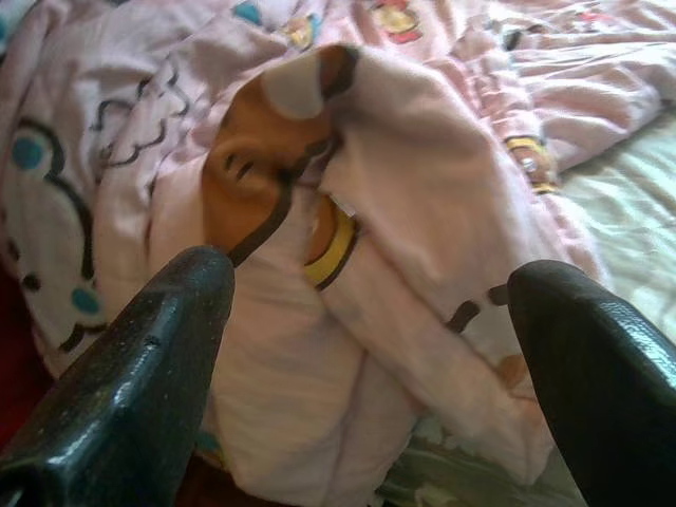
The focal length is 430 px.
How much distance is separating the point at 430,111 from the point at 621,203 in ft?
0.726

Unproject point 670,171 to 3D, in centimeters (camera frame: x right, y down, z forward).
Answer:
(30.0, -7.3, 38.2)

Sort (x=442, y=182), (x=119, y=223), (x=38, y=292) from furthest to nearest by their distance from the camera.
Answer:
(x=38, y=292) > (x=119, y=223) > (x=442, y=182)

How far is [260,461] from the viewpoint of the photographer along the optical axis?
0.279 metres

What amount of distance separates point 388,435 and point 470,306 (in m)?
0.117

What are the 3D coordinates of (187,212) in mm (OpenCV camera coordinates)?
(-107, -27, 298)

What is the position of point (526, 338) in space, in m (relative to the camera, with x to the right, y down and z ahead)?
(0.041, 0.019, 0.094)

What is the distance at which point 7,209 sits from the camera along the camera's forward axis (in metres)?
0.355

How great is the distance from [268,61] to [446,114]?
0.801 feet

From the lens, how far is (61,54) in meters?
0.341

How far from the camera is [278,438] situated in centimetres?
27.4

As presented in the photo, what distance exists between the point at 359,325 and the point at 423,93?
0.445 feet

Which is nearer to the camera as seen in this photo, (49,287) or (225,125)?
(225,125)

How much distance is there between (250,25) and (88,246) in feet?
0.835

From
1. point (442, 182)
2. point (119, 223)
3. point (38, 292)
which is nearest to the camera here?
point (442, 182)

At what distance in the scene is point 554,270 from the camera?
0.088 meters

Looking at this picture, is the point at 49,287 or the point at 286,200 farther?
the point at 49,287

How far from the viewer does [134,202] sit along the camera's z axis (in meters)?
0.323

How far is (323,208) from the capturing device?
252 mm

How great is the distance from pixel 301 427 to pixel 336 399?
30mm

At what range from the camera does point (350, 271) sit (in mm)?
244

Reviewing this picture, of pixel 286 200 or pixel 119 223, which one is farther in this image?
pixel 119 223

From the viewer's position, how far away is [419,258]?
0.232m
